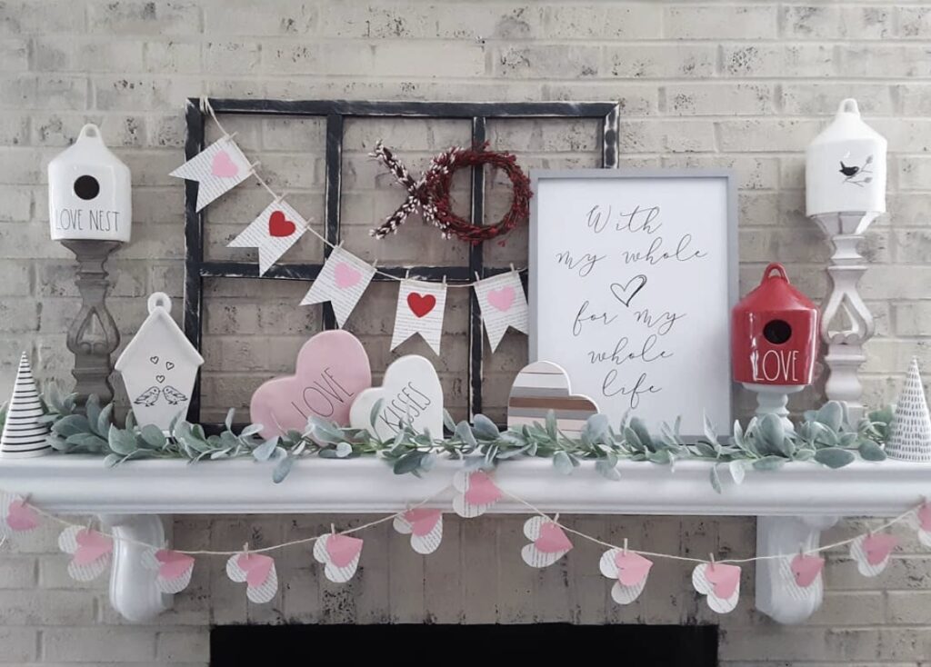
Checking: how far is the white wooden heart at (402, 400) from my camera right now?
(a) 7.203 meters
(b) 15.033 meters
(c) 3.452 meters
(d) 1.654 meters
d
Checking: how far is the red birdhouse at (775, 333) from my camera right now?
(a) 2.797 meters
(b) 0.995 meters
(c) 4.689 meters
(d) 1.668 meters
d
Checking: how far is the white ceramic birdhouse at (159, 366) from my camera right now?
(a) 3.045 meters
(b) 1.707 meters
b
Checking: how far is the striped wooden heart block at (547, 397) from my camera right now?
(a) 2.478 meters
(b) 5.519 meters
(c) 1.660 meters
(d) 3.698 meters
c
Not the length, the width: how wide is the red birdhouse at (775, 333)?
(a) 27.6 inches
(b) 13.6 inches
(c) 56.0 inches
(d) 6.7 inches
d
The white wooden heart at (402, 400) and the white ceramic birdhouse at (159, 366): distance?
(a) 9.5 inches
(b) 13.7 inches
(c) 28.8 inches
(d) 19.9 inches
d
